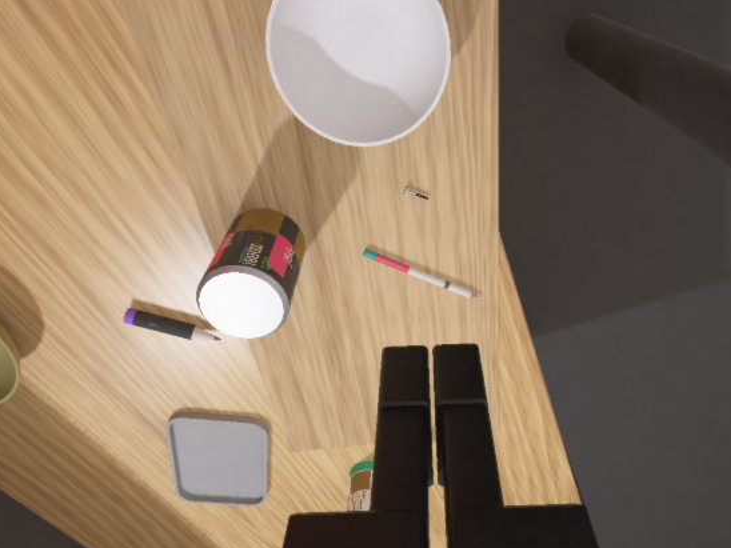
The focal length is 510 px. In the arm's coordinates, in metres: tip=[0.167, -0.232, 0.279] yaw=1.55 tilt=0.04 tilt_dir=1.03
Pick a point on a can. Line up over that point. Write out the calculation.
Can: pixel (252, 275)
Going straight down, the gripper lands at: (401, 60)
Offset right in the picture ≈ -0.125 m
Offset up in the picture ≈ -0.130 m
Picture right, in the arm's axes = (cos(yaw), sin(yaw)) = (cos(1.55), sin(1.55)) = (0.021, 1.000)
Picture up, in the arm's axes = (-sin(yaw), cos(yaw)) = (-1.000, 0.021)
Move = offset right × picture right + offset up × picture up = -0.125 × (0.021, 1.000) + (-0.130) × (-1.000, 0.021) = (0.127, -0.128) m
Target = tip + move = (0.167, -0.232) + (0.127, -0.128) = (0.294, -0.360) m
Distance to move = √(0.127² + (-0.128)²) = 0.180 m
Lined up already (within 0.02 m)? 0.180 ≥ 0.02, so no
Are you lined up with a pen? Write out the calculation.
Pen: pixel (418, 274)
Going straight down, the gripper lands at: (401, 60)
Offset right in the picture ≈ 0.005 m
Offset up in the picture ≈ -0.203 m
Picture right, in the arm's axes = (cos(yaw), sin(yaw)) = (cos(1.55), sin(1.55)) = (0.021, 1.000)
Picture up, in the arm's axes = (-sin(yaw), cos(yaw)) = (-1.000, 0.021)
Move = offset right × picture right + offset up × picture up = 0.005 × (0.021, 1.000) + (-0.203) × (-1.000, 0.021) = (0.203, 0.001) m
Target = tip + move = (0.167, -0.232) + (0.203, 0.001) = (0.370, -0.231) m
Distance to move = √(0.203² + 0.001²) = 0.203 m
Lined up (within 0.02 m)? 0.203 ≥ 0.02, so no
